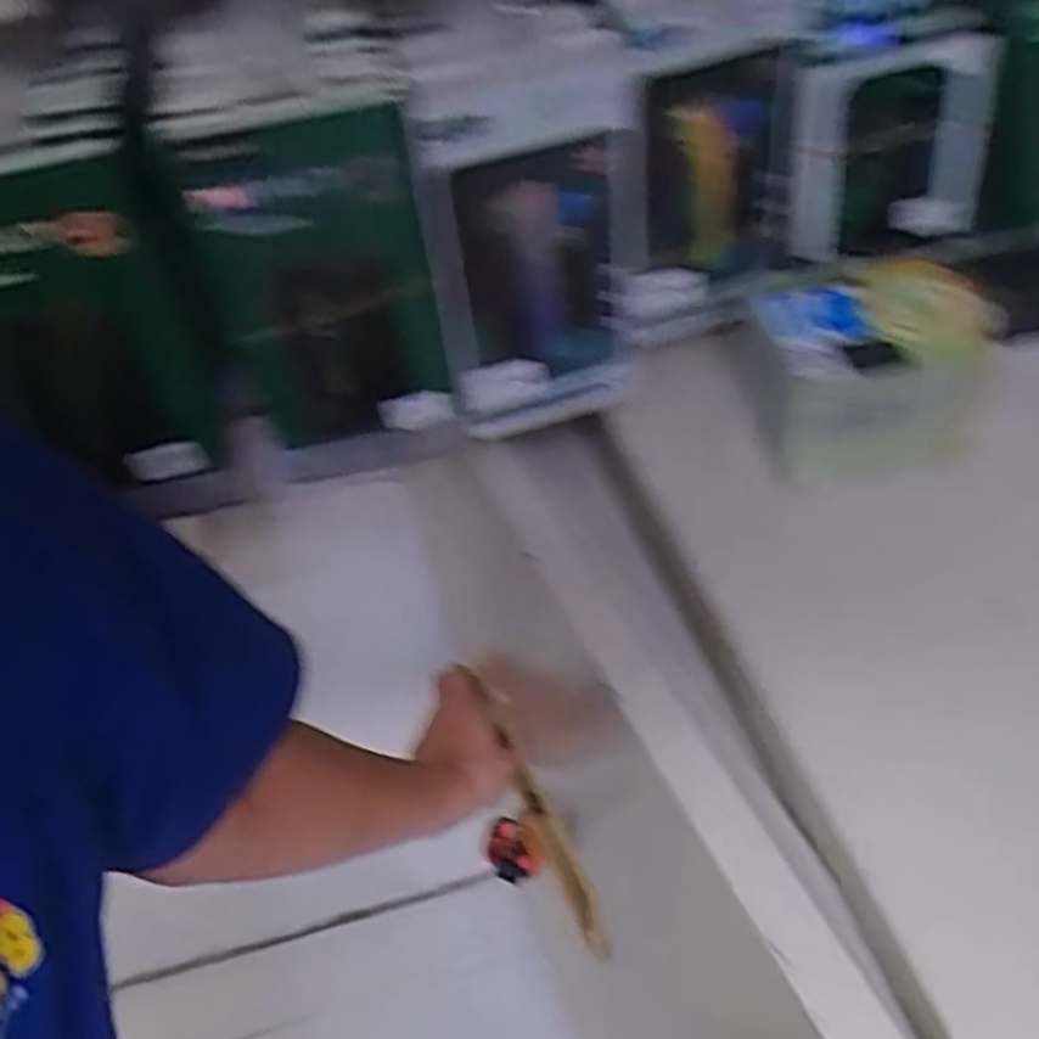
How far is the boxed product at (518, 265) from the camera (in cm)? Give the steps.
Edges: (512, 150), (531, 429)
Physical size ≈ 12.7 cm
Apparent size = √((531 - 512)² + (429 - 150)²) = 280 px
Focal length ≈ 910 px
Depth = focal length · physical size / apparent size = 910 · 12.7 / 280 = 41.3 cm
